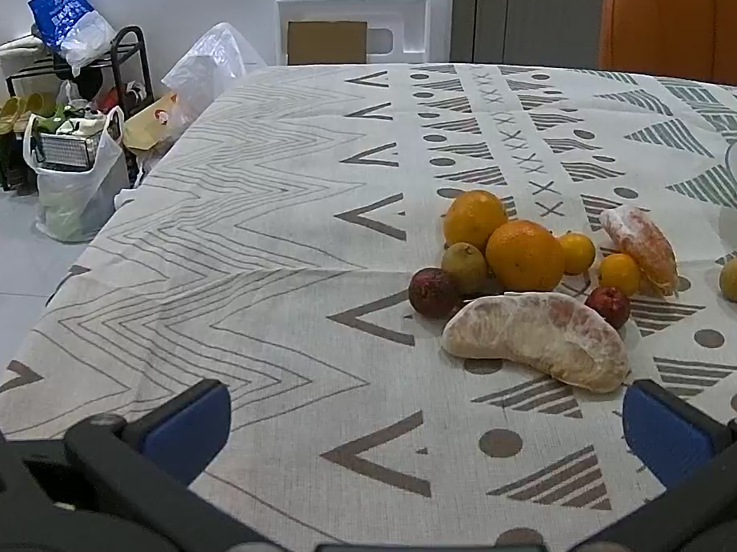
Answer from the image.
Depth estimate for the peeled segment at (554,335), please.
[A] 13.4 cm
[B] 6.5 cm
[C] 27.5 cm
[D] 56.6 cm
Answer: C
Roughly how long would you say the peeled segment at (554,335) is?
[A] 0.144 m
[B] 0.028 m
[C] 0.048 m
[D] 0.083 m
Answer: D
